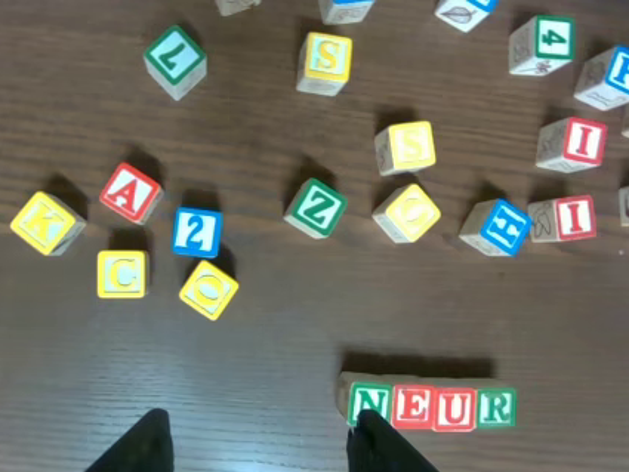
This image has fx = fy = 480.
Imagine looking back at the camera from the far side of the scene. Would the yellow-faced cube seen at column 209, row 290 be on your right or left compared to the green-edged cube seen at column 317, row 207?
right
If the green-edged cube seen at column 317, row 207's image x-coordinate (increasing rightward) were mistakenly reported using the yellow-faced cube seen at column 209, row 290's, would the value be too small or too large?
too small
